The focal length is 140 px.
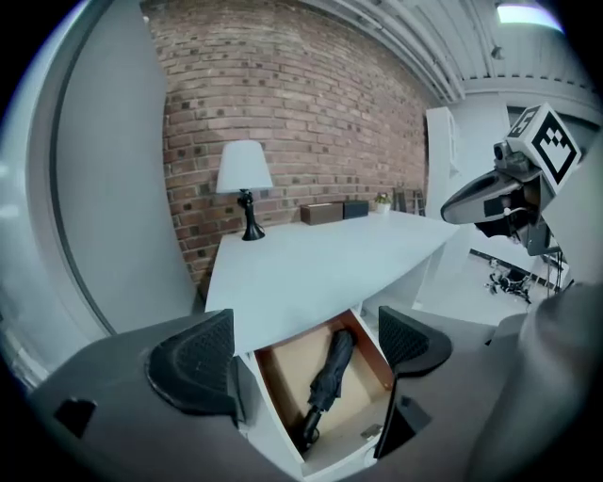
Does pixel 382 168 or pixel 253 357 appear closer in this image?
pixel 253 357

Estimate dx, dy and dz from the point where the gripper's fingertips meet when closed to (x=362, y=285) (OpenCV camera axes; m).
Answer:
(0.104, 0.035, 0.158)

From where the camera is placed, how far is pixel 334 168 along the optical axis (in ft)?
2.609

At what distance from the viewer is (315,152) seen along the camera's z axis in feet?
2.342

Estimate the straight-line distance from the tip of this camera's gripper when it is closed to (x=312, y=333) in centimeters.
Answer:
36.3

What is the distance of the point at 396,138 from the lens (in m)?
0.953

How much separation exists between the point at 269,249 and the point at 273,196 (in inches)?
13.61

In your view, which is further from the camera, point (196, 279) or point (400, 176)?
point (400, 176)

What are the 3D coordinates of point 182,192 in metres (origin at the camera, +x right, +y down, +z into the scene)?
(-0.540, -0.215, 0.495)

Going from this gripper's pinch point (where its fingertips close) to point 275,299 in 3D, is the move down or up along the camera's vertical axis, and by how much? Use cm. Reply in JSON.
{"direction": "down", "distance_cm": 5.2}

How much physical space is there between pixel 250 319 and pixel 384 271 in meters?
0.296

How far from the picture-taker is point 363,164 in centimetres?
87.9

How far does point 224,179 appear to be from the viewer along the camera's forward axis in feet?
1.346

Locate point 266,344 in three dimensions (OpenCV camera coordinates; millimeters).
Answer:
(-54, 139, 167)

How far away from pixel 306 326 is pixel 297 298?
6.1cm

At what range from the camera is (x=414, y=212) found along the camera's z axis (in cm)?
134.5

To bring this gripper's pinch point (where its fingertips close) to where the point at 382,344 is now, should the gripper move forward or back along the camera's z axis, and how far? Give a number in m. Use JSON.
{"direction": "back", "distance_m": 0.036}

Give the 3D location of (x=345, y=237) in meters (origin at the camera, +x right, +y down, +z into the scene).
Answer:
(0.149, -0.015, 0.526)

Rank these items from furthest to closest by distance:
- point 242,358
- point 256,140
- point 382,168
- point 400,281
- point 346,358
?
point 382,168 → point 400,281 → point 256,140 → point 346,358 → point 242,358

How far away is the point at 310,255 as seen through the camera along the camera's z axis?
405mm

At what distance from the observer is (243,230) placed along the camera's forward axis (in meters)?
0.676

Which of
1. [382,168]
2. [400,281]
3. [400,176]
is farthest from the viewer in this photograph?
[400,176]

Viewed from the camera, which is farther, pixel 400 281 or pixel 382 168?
pixel 382 168

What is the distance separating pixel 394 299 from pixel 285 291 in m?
0.840

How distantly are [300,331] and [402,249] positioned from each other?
40.2 centimetres

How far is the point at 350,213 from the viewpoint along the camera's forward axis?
780mm

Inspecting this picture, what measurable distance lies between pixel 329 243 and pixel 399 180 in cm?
115.4
